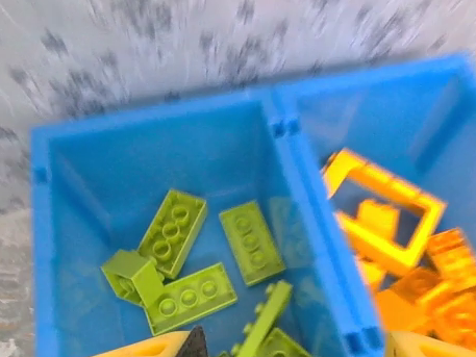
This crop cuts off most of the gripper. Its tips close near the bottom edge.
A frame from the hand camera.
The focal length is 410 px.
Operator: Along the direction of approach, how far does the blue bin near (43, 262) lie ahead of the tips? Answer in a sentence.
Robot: Depth-wise, along the approach, the blue bin near (43, 262) lies in front of the fingers by 105 millimeters.
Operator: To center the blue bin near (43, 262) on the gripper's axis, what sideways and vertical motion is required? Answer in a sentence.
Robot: To line the gripper up with the blue bin near (43, 262) in its own frame, it should move 128 millimeters to the left and 48 millimeters down.
